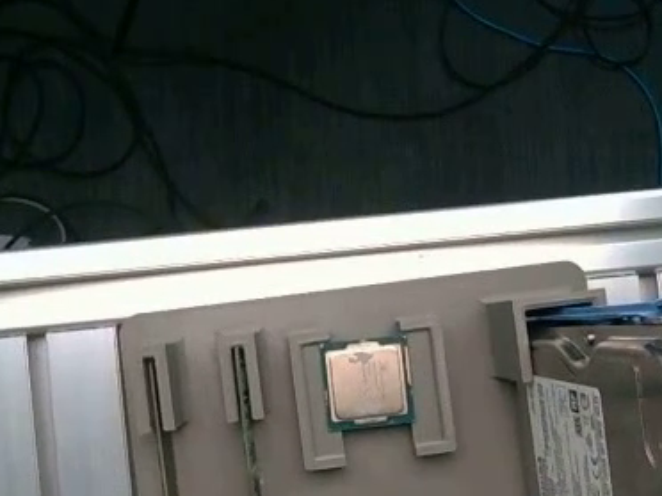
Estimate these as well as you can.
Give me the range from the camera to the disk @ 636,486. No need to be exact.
About 0.19 metres.
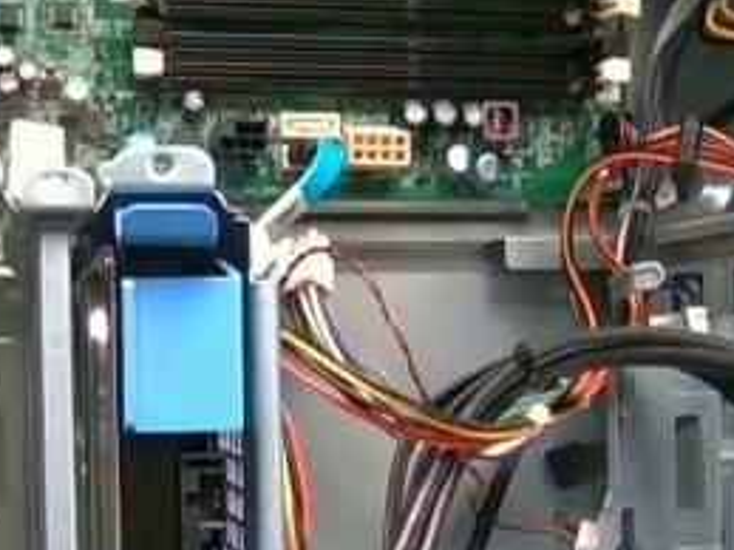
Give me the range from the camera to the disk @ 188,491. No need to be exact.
About 0.19 metres.
